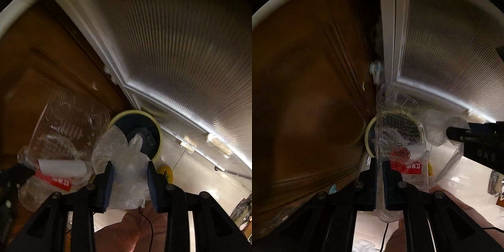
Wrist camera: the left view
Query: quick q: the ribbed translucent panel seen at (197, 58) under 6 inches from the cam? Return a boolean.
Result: true
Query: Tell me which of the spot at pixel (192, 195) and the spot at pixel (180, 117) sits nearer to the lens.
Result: spot at pixel (192, 195)
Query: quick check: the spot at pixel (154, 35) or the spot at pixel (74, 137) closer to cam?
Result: spot at pixel (154, 35)
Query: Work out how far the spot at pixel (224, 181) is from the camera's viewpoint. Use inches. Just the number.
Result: 19.4
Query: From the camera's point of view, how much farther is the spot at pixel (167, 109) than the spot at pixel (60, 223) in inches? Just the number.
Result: 8.5
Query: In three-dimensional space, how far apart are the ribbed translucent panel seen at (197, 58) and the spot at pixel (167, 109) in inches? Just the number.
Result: 6.8
